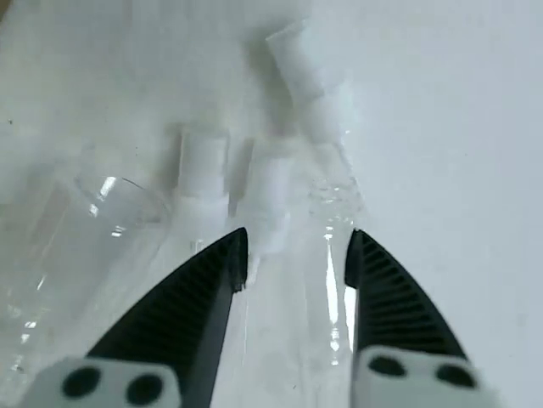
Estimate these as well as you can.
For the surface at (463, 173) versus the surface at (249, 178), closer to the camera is the surface at (249, 178).
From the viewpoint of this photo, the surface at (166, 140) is 15.6 centimetres away.
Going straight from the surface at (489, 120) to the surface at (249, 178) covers 11.8 centimetres.
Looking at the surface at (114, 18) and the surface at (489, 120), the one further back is the surface at (489, 120).
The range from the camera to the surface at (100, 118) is 14.9 centimetres.
